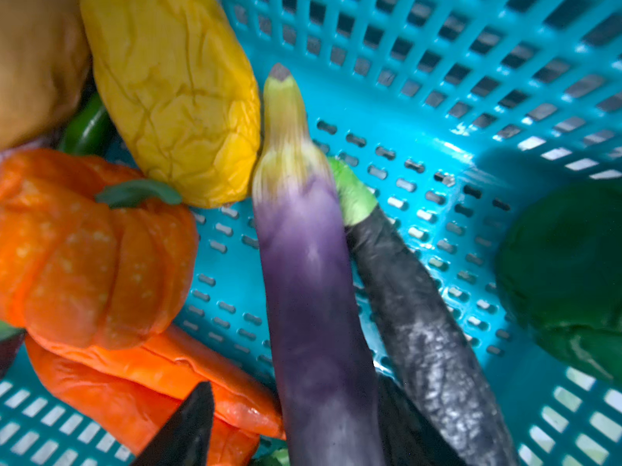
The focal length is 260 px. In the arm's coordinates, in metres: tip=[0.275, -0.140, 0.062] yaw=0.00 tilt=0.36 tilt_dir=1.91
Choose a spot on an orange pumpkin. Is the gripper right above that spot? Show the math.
Orange pumpkin: pixel (73, 249)
Where the gripper would land: (288, 393)
Error right in the picture ≈ -0.056 m
Error up in the picture ≈ 0.052 m
Picture right, in the arm's axes = (cos(yaw), sin(yaw)) = (cos(0.00), sin(0.00)) = (1.000, 0.000)
Picture up, in the arm's axes = (-sin(yaw), cos(yaw)) = (0.000, 1.000)
Move = error right × picture right + error up × picture up = -0.056 × (1.000, 0.000) + 0.052 × (0.000, 1.000) = (-0.056, 0.052) m
Target = tip + move = (0.275, -0.140) + (-0.056, 0.052) = (0.219, -0.088) m
Distance to move = √((-0.056)² + 0.052²) = 0.076 m
Lined up (within 0.02 m)? 0.076 ≥ 0.02, so no
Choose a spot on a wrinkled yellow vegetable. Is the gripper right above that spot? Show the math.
Wrinkled yellow vegetable: pixel (182, 109)
Where the gripper would land: (288, 393)
Error right in the picture ≈ -0.030 m
Error up in the picture ≈ 0.089 m
Picture right, in the arm's axes = (cos(yaw), sin(yaw)) = (cos(0.00), sin(0.00)) = (1.000, 0.000)
Picture up, in the arm's axes = (-sin(yaw), cos(yaw)) = (0.000, 1.000)
Move = error right × picture right + error up × picture up = -0.030 × (1.000, 0.000) + 0.089 × (0.000, 1.000) = (-0.030, 0.089) m
Target = tip + move = (0.275, -0.140) + (-0.030, 0.089) = (0.245, -0.051) m
Distance to move = √((-0.030)² + 0.089²) = 0.094 m
Lined up (within 0.02 m)? 0.094 ≥ 0.02, so no
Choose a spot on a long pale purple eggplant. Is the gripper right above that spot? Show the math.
Long pale purple eggplant: pixel (307, 282)
Where the gripper would land: (288, 393)
Error right in the picture ≈ 0.007 m
Error up in the picture ≈ 0.039 m
Picture right, in the arm's axes = (cos(yaw), sin(yaw)) = (cos(0.00), sin(0.00)) = (1.000, 0.000)
Picture up, in the arm's axes = (-sin(yaw), cos(yaw)) = (0.000, 1.000)
Move = error right × picture right + error up × picture up = 0.007 × (1.000, 0.000) + 0.039 × (0.000, 1.000) = (0.007, 0.039) m
Target = tip + move = (0.275, -0.140) + (0.007, 0.039) = (0.282, -0.101) m
Distance to move = √(0.007² + 0.039²) = 0.040 m
Lined up (within 0.02 m)? 0.040 ≥ 0.02, so no
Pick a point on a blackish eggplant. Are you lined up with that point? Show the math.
Blackish eggplant: pixel (425, 315)
Where the gripper would land: (288, 393)
Error right in the picture ≈ 0.051 m
Error up in the picture ≈ 0.024 m
Picture right, in the arm's axes = (cos(yaw), sin(yaw)) = (cos(0.00), sin(0.00)) = (1.000, 0.000)
Picture up, in the arm's axes = (-sin(yaw), cos(yaw)) = (0.000, 1.000)
Move = error right × picture right + error up × picture up = 0.051 × (1.000, 0.000) + 0.024 × (0.000, 1.000) = (0.051, 0.024) m
Target = tip + move = (0.275, -0.140) + (0.051, 0.024) = (0.326, -0.116) m
Distance to move = √(0.051² + 0.024²) = 0.056 m
Lined up (within 0.02 m)? 0.056 ≥ 0.02, so no
